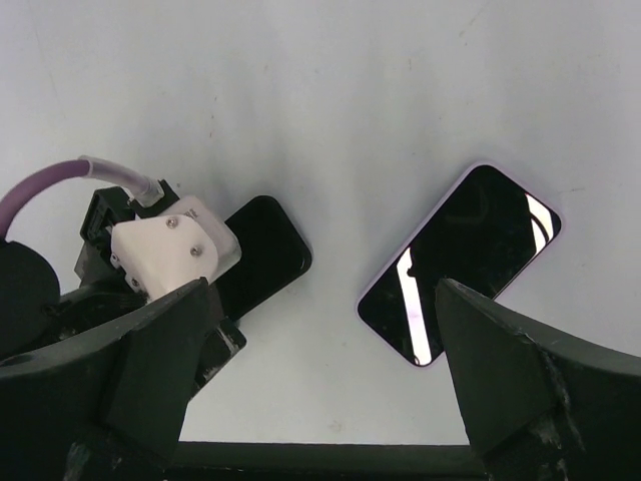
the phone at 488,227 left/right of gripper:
right
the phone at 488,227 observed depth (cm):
27.2
